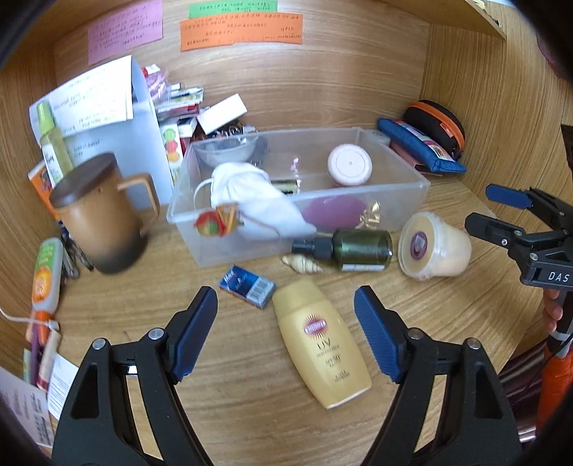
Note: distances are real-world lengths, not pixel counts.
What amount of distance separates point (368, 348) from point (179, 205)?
0.20 meters

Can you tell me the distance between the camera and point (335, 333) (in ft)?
0.47

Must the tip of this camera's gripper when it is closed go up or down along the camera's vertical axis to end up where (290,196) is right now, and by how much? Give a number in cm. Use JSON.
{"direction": "up", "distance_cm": 6.3}

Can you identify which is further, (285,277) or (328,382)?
(285,277)

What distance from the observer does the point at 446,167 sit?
31.5 centimetres

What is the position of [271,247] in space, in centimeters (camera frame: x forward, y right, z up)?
(21.7, -1.4, -1.5)

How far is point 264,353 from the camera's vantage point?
0.510 ft

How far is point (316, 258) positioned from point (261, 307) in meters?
0.07

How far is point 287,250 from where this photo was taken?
8.90 inches

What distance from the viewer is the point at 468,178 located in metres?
0.34

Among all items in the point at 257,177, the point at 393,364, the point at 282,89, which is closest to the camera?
the point at 393,364

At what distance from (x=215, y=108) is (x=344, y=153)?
0.652 feet

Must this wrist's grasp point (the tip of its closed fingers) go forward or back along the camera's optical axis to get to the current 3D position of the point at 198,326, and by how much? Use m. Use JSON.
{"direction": "back", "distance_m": 0.048}

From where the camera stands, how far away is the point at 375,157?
28.1 centimetres

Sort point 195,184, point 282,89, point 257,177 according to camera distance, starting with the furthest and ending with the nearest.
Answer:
point 282,89
point 195,184
point 257,177

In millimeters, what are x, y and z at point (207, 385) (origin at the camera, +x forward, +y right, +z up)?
(132, -61, -119)

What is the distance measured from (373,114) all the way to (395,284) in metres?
0.40

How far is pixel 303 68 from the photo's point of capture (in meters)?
0.32

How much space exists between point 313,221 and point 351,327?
103 millimetres

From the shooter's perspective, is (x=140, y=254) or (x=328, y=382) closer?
(x=328, y=382)

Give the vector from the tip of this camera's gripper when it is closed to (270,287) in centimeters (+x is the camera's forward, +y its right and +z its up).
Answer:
(6.2, -1.4, -1.5)

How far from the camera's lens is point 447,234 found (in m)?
0.16

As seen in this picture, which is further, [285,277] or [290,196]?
[285,277]

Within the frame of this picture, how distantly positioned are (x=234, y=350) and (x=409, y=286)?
178 millimetres

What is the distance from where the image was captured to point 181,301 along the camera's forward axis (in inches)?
7.25

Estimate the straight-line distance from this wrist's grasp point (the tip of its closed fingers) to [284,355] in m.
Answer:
0.07

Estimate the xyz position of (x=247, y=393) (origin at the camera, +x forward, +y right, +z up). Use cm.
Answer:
(13.1, -2.9, -12.1)
